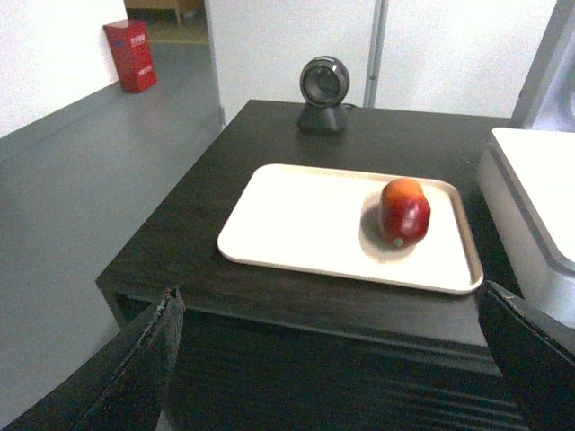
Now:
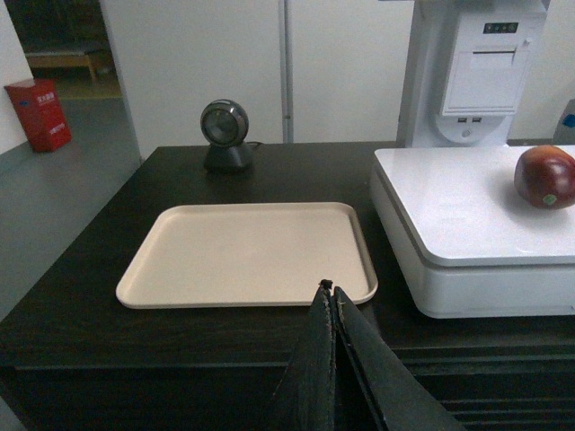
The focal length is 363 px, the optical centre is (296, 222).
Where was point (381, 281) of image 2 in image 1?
[485, 273]
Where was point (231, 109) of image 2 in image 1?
[333, 68]
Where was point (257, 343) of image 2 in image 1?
[352, 315]
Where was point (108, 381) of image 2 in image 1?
[206, 324]
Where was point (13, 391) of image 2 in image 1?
[124, 317]
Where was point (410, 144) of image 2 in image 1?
[530, 124]
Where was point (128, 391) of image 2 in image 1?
[222, 337]
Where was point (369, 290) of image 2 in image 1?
[472, 281]
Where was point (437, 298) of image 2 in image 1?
[562, 303]
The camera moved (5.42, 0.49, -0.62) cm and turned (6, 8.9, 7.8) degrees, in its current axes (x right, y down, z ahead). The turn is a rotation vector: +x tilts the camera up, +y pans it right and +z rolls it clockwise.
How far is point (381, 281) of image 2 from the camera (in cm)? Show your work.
In image 1: (485, 273)
Lens distortion: small
With the camera's turn undone = (485, 273) rotated by (-6, -8.9, -7.8) degrees = (428, 286)
Parallax in x = 428 − 381 = 47 px
Pixels from centre = 428 − 296 = 132 px
Depth = (focal length × move right − pixels from centre × move ahead) ÷ parallax = (363 × 5.42 − 132 × (-0.62)) ÷ 47 = (1967.46 − (-81.84)) ÷ 47 = 2049.3 ÷ 47 = 43.6 cm
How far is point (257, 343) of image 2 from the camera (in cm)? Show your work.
In image 1: (352, 315)
Lens distortion: small
With the camera's turn undone = (352, 315) rotated by (-6, -8.9, -7.8) degrees = (311, 350)
Parallax in x = 311 − 257 = 54 px
Pixels from centre = 311 − 296 = 15 px
Depth = (focal length × move right − pixels from centre × move ahead) ÷ parallax = (363 × 5.42 − 15 × (-0.62)) ÷ 54 = (1967.46 − (-9.3)) ÷ 54 = 1976.76 ÷ 54 = 36.6 cm
